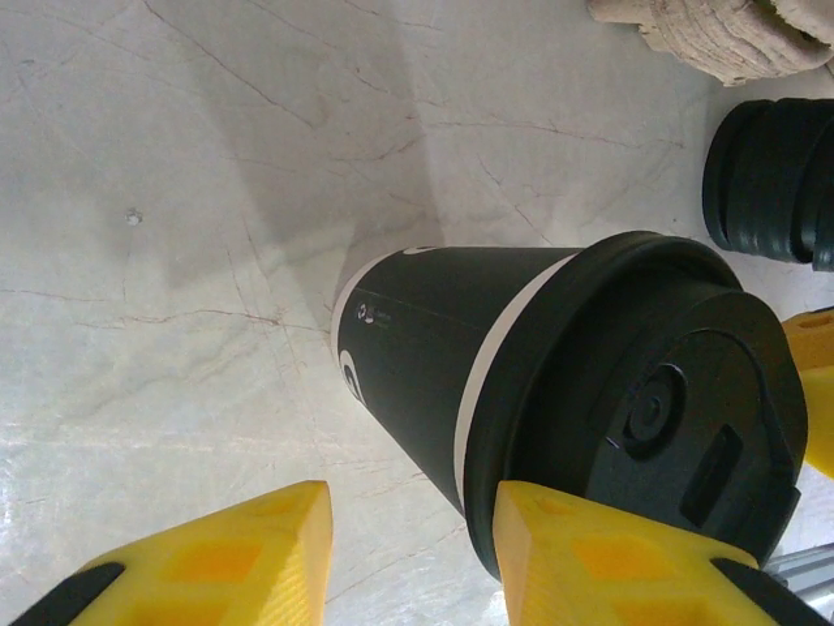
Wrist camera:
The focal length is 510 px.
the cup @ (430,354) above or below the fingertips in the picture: Above.
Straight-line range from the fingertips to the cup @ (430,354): 1.5 inches.
